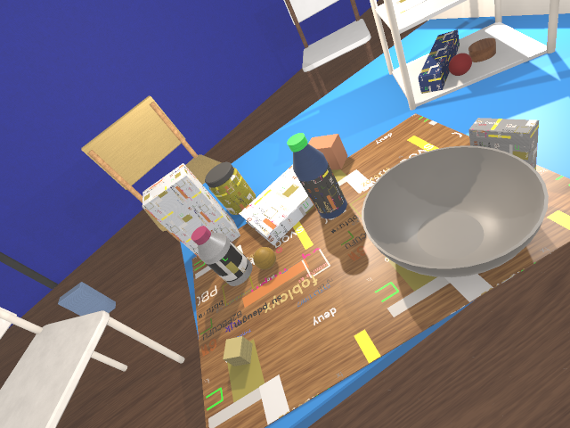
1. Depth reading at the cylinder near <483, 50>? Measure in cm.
62.9
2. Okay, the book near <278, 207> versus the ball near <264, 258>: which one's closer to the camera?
ball
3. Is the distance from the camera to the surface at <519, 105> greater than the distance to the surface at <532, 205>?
yes
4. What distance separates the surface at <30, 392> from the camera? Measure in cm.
102.5
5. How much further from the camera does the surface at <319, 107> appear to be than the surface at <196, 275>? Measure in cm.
25.6
